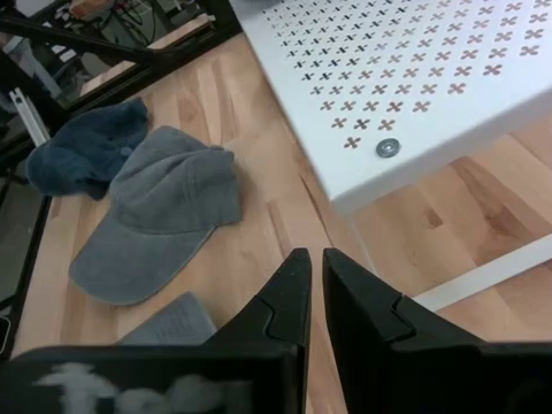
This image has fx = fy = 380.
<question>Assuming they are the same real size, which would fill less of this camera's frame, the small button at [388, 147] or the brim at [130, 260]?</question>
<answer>The brim</answer>
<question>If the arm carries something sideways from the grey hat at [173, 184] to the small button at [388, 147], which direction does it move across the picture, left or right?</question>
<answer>Right</answer>
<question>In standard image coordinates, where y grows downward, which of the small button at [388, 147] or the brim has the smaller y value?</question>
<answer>The small button</answer>
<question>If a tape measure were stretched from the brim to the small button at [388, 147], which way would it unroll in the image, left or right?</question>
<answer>Right</answer>
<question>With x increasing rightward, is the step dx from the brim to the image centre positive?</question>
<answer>Yes</answer>
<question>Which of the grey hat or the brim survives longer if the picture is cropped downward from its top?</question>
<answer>The brim</answer>
